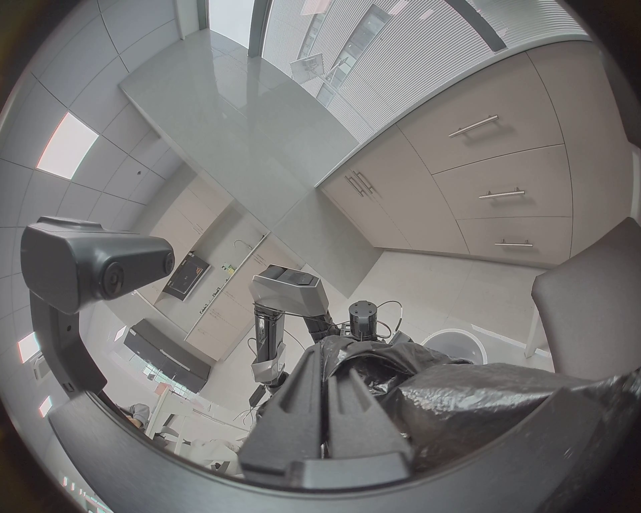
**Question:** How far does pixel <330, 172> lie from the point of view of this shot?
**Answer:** approx. 0.936m

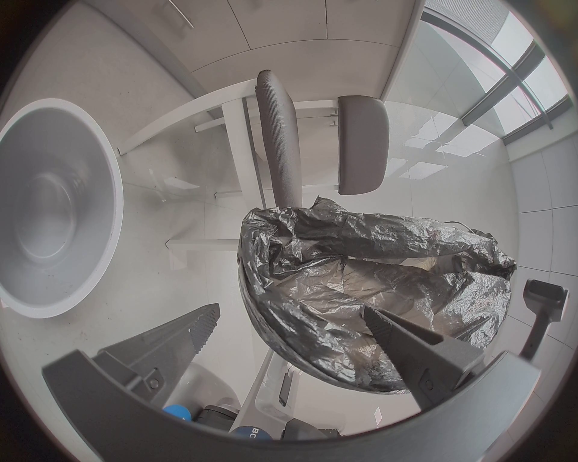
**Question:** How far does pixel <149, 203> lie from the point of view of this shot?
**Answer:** approx. 0.385m

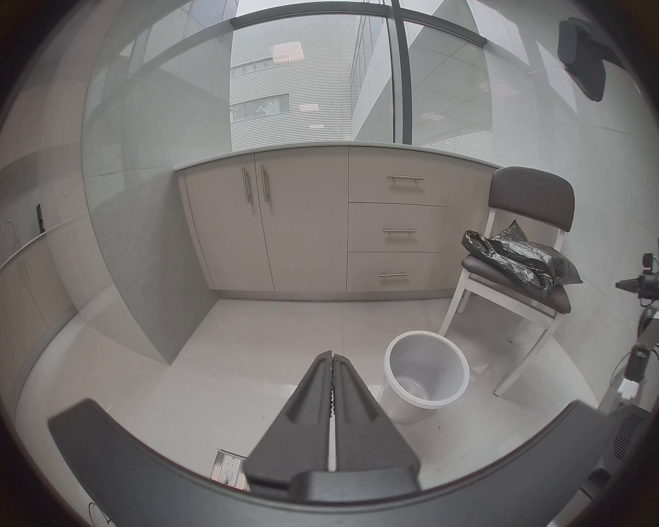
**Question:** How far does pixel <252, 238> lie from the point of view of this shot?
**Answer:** approx. 0.776m

